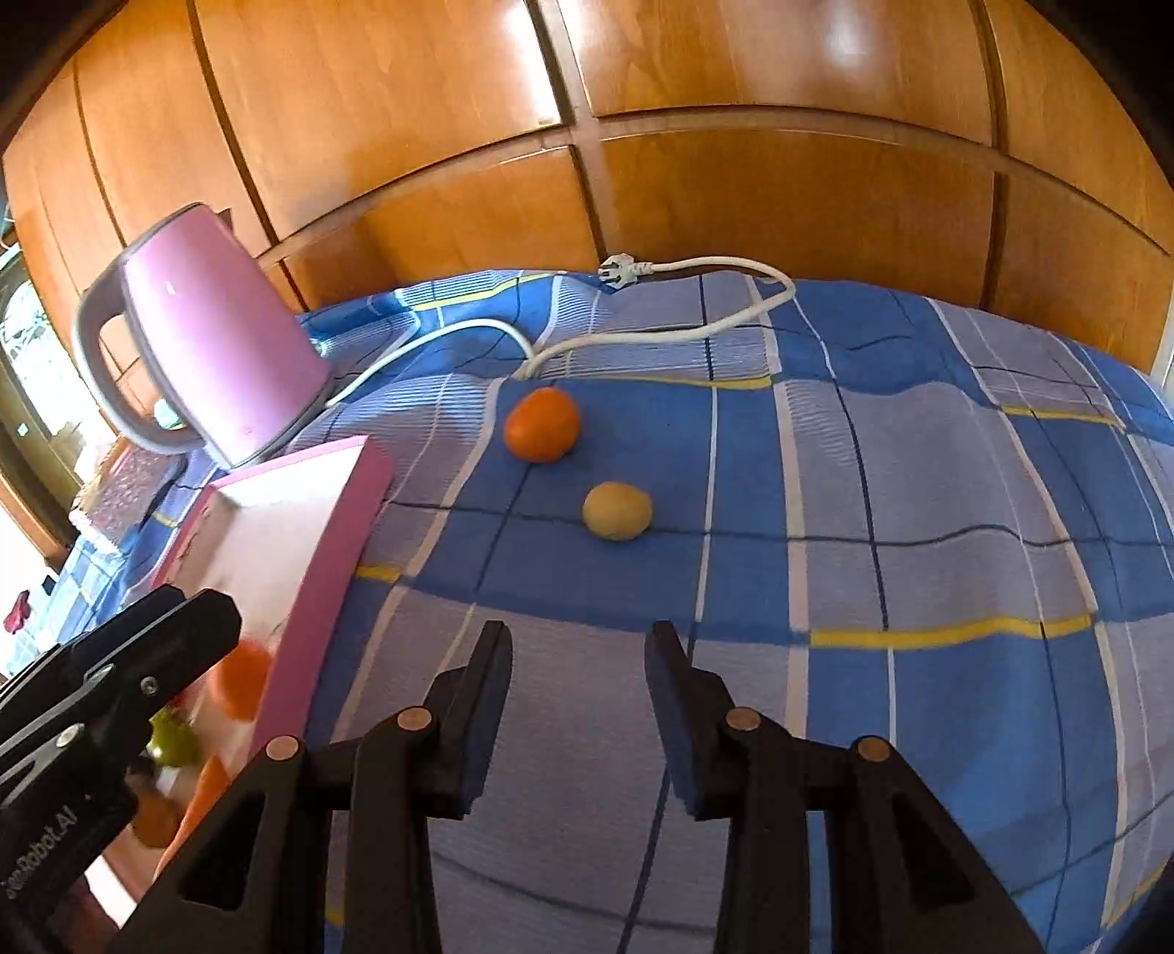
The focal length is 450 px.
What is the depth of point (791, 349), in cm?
24.8
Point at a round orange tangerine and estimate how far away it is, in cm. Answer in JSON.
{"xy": [541, 423], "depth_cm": 22.6}
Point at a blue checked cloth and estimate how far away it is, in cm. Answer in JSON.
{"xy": [918, 514], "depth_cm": 16.6}
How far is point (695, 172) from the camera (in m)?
0.285
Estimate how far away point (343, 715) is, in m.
0.161
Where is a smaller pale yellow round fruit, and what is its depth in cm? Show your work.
Location: (616, 510)
Opposite edges: (582, 506), (652, 518)
Size in pixels = sqrt((652 - 582)**2 + (518 - 506)**2) = 71 px
True size ~ 3.1 cm
Depth = focal length * true size / size in pixels = 450 * 3.1 / 71 = 19.6 cm
